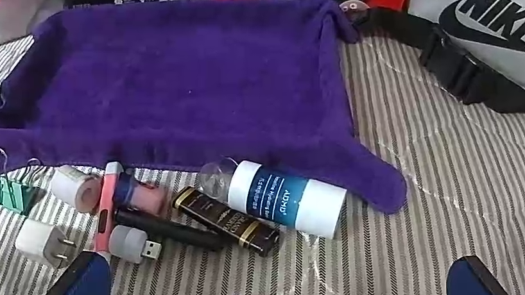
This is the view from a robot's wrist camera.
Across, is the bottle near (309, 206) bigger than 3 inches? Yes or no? no
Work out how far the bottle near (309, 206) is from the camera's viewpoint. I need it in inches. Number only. 9.7
